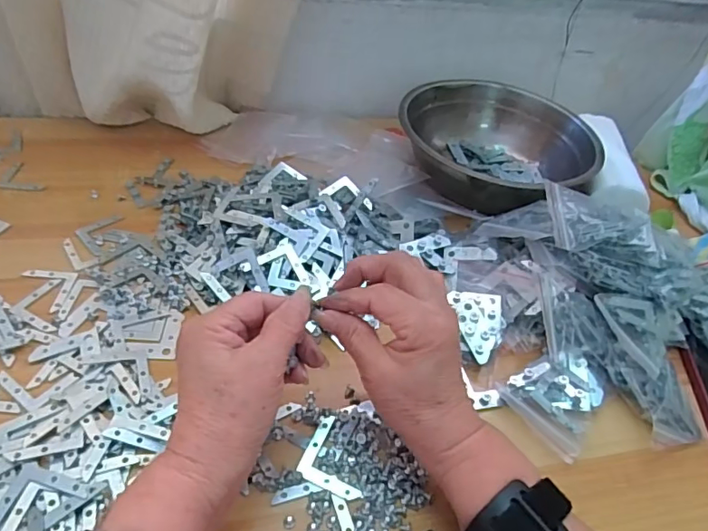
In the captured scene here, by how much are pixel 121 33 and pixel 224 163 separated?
15.2 centimetres

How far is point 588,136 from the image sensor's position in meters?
0.555

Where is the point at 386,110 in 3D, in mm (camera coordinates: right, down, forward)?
(41, -199, 657)

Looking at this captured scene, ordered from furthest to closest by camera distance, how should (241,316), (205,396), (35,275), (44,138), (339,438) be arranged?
(44,138) → (35,275) → (339,438) → (241,316) → (205,396)

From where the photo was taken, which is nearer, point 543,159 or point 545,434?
point 545,434

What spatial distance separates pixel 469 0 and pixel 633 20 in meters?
0.223

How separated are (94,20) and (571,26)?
54.5 cm

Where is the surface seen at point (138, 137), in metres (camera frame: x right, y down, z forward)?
(-0.246, -0.146, 0.584)

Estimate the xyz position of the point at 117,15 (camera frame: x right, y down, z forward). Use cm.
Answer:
(-22.4, -23.6, 48.6)

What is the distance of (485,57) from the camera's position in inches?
25.70

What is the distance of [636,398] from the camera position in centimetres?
37.8

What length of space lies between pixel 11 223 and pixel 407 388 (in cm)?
39.7

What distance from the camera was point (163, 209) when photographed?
0.490 m

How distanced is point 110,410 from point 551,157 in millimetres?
511

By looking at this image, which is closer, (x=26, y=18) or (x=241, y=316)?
(x=241, y=316)

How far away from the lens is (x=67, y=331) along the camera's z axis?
38.3 centimetres

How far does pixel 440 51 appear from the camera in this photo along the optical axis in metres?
0.636

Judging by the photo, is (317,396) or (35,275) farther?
(35,275)

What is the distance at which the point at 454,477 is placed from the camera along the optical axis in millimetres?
275

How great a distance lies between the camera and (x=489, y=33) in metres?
0.639

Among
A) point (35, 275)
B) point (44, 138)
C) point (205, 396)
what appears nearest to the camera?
point (205, 396)

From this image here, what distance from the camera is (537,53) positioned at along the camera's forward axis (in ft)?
2.161

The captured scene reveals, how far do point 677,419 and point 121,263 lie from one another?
0.449 m
